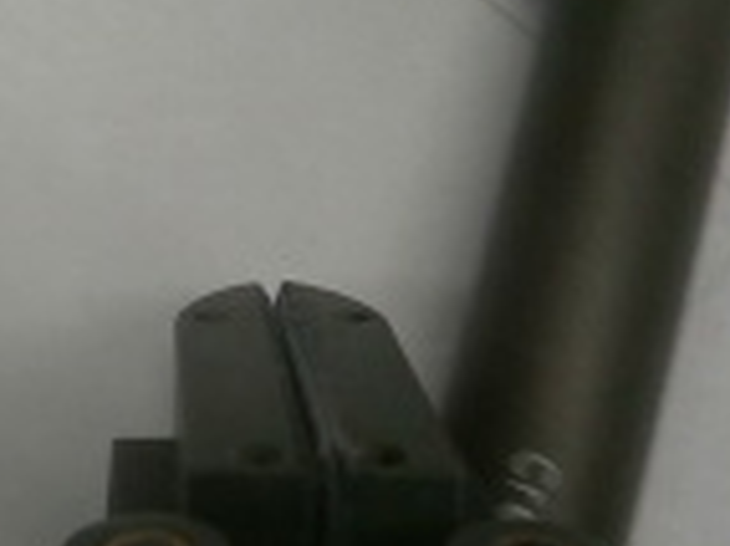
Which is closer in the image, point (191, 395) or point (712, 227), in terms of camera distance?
point (191, 395)

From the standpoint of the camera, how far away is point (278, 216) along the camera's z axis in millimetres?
118

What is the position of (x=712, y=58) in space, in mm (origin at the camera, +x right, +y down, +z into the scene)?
(32, -20, 112)

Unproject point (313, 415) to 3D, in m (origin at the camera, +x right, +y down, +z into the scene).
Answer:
(-0.004, 0.010, 0.081)

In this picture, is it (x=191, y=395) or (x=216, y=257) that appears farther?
(x=216, y=257)

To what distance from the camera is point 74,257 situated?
0.117 meters

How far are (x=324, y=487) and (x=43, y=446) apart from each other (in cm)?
4.9

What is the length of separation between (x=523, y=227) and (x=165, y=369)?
0.127 ft

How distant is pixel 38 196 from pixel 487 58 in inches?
1.97

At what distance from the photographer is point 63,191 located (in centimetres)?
11.8

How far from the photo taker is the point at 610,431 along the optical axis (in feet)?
0.338

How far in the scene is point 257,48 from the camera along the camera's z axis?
12.1 centimetres

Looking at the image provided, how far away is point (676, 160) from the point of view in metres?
0.110

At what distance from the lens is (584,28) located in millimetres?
112

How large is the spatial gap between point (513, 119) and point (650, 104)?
16 mm

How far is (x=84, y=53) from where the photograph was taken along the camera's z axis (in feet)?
0.393

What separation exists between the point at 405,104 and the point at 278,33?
16mm

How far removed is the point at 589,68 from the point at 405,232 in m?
0.024

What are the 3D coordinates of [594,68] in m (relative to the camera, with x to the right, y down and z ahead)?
(0.021, -0.019, 0.111)

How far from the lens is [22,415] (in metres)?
0.114
